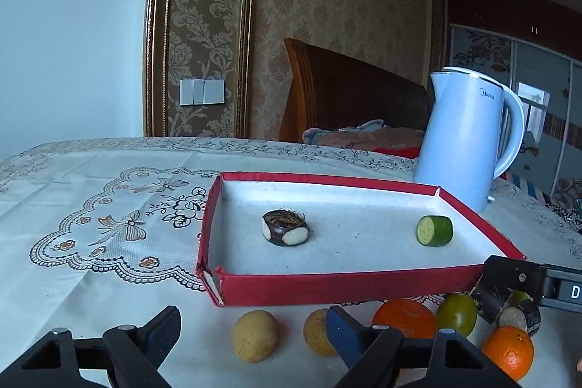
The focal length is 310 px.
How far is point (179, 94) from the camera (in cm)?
91.2
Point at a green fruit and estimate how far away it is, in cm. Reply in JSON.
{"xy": [456, 313], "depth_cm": 17.5}
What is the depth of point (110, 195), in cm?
37.1
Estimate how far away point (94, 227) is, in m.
0.296
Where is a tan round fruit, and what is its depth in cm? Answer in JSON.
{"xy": [255, 333], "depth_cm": 16.4}
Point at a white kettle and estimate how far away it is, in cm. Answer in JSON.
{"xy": [459, 159], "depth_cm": 39.9}
